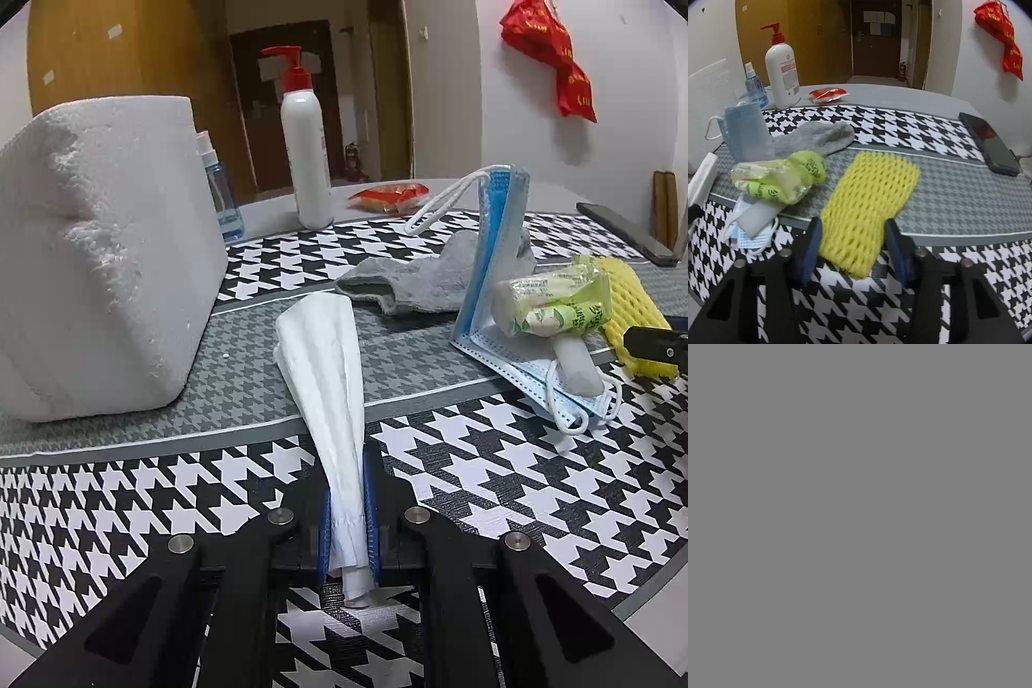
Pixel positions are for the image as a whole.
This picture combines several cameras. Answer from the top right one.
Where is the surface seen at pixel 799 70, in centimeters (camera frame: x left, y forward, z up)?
(54.3, 120.9, 95.0)

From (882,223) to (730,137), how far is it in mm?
158

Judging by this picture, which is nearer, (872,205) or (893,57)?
(872,205)

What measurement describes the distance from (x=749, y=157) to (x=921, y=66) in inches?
109.27

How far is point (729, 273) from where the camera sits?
0.048m

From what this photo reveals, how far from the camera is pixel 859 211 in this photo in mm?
128

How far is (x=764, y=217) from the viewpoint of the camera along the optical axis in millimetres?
119

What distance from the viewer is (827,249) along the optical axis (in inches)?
4.30

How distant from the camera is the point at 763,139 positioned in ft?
0.438

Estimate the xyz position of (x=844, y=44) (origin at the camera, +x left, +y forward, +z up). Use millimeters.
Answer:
(260, 2293, 2345)

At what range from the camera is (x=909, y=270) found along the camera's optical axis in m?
0.068

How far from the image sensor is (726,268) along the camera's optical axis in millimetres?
92

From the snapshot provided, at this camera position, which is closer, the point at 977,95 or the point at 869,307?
the point at 869,307

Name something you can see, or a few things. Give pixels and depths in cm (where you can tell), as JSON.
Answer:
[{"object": "red snack packet", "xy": [827, 94], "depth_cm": 29.0}, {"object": "small blue spray bottle", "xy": [755, 87], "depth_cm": 29.9}, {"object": "blue face mask", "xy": [746, 235], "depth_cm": 10.9}, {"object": "red bag", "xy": [1004, 34]}, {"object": "green-printed plastic packet", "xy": [778, 180], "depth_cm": 11.2}, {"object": "yellow foam net sleeve", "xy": [868, 209]}]

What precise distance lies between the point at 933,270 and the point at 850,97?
0.345m

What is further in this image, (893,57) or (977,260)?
(893,57)

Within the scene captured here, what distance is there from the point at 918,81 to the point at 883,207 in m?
2.793

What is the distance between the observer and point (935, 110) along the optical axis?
299 millimetres
